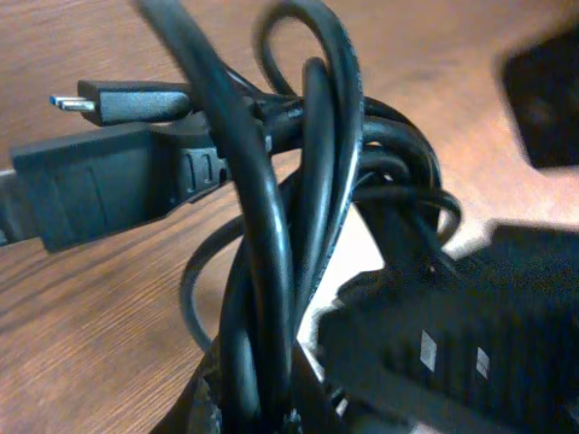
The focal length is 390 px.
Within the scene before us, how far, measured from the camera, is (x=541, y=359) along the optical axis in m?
0.097

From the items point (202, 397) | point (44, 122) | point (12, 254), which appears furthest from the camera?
point (44, 122)

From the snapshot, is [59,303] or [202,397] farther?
[59,303]

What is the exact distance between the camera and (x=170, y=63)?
10.73 inches

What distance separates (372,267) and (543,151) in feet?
0.641

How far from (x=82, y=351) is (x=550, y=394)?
0.213 meters

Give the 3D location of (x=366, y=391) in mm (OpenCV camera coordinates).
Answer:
(20, 45, 103)

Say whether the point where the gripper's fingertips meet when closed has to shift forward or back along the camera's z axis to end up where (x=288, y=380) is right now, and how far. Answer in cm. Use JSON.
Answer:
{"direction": "back", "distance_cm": 2.4}

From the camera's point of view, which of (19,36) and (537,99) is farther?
(19,36)

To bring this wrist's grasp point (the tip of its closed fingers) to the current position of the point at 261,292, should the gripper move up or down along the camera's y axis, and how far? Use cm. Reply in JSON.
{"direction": "up", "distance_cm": 2.0}

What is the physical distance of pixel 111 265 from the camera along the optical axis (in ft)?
0.743

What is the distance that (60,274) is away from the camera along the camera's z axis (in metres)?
0.213

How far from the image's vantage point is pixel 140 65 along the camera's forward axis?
262 millimetres

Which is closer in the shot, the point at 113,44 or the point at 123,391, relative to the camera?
the point at 123,391

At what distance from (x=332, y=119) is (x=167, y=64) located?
0.760 feet

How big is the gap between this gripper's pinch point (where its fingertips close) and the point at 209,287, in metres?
0.164

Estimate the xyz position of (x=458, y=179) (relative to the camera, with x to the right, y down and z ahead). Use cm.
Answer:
(16.4, -3.7, 39.1)

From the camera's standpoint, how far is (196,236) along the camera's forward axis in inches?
10.04

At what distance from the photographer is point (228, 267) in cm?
26.0

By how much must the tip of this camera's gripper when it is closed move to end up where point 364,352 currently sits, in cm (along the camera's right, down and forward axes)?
(2.7, 0.1, 0.7)

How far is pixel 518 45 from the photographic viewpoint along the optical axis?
0.497 meters

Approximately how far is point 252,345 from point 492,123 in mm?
446

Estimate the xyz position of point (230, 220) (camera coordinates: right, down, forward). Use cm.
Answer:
(-4.0, 0.2, 26.5)

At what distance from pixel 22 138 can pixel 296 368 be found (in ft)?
0.738

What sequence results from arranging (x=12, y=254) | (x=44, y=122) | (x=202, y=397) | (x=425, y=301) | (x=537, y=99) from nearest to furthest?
(x=202, y=397) < (x=425, y=301) < (x=537, y=99) < (x=12, y=254) < (x=44, y=122)

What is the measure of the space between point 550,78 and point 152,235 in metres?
0.210

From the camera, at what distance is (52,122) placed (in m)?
0.227
